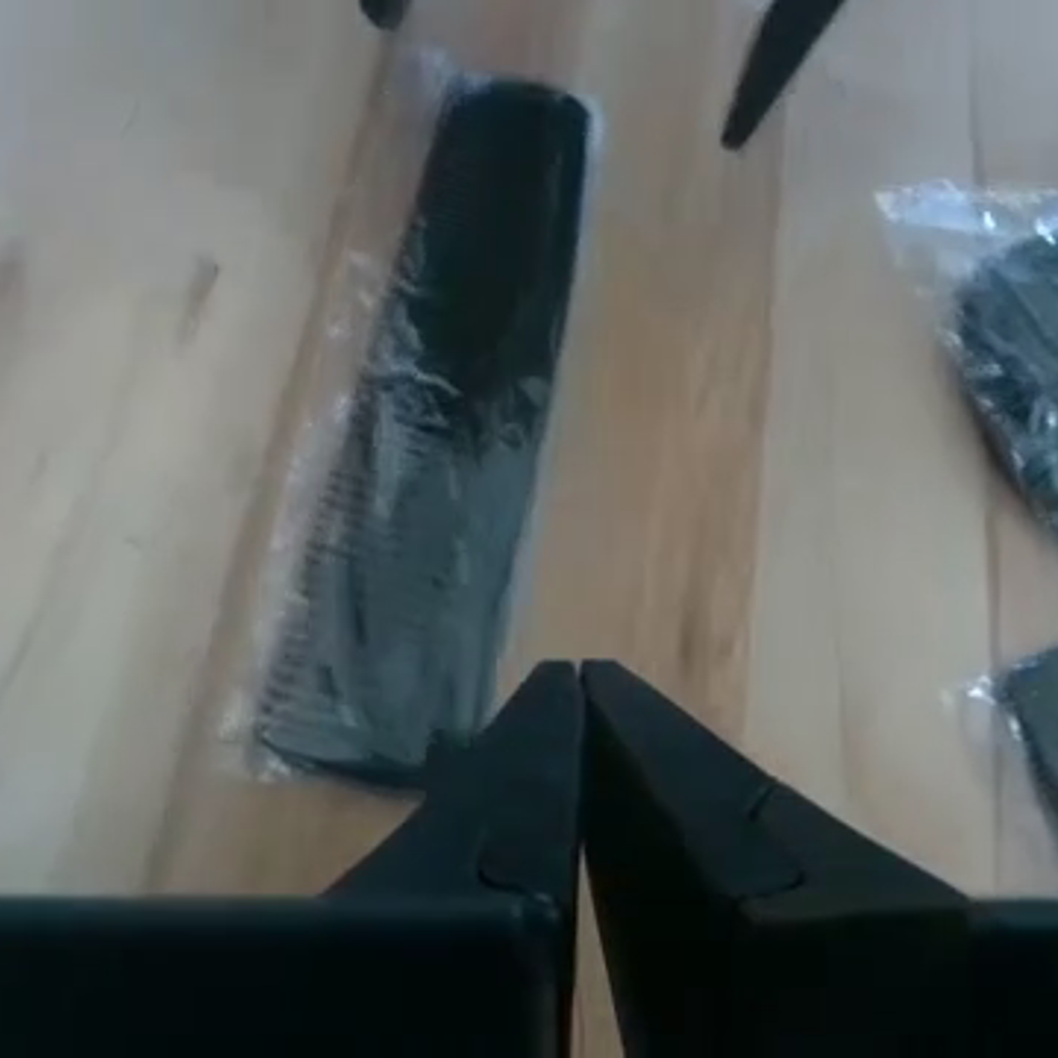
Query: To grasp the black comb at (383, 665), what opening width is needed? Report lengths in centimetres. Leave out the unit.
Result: 2.9
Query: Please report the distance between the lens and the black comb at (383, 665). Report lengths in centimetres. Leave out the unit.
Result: 12.9
